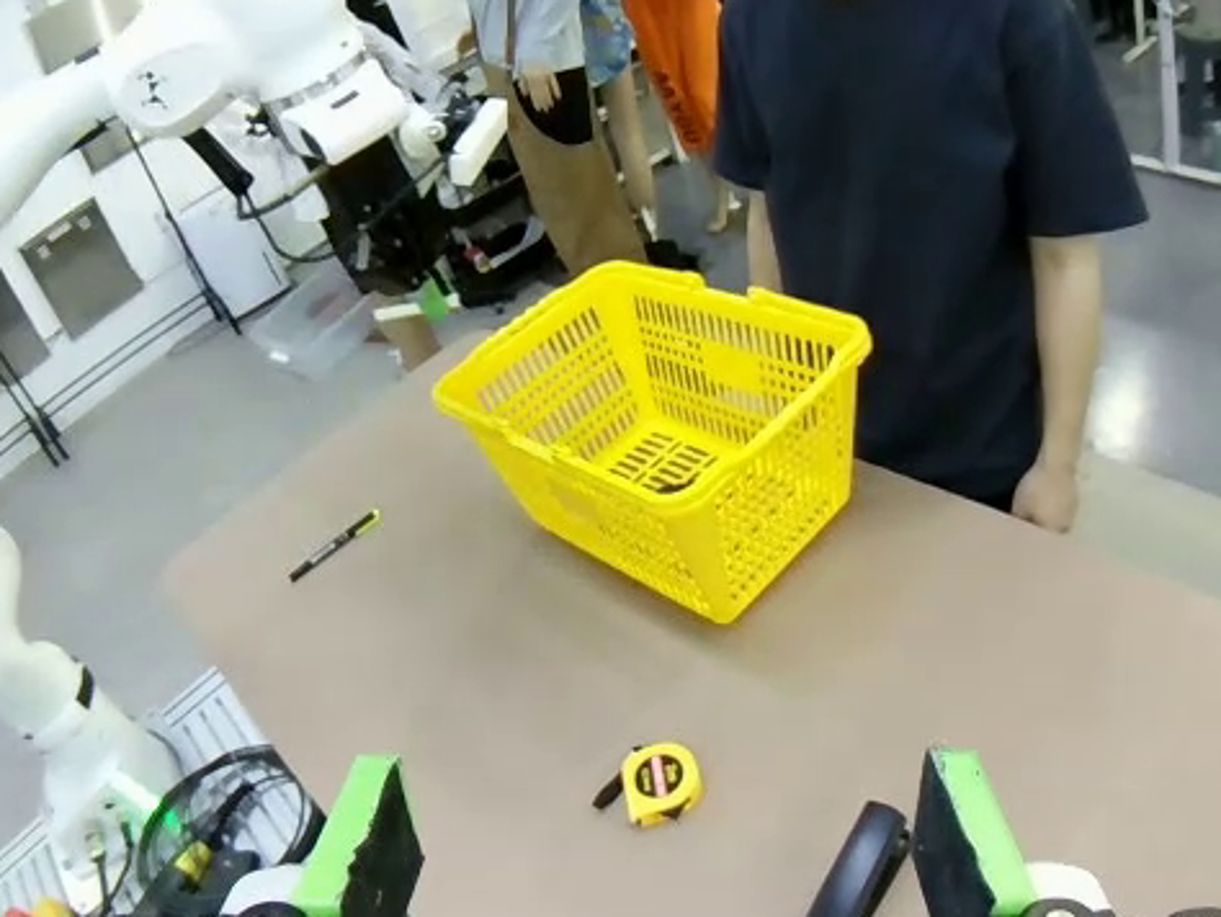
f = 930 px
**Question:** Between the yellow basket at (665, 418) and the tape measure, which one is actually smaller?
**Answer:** the tape measure

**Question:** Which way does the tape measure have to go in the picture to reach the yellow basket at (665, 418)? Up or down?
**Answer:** up

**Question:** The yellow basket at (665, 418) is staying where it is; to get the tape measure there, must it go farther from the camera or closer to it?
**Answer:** farther

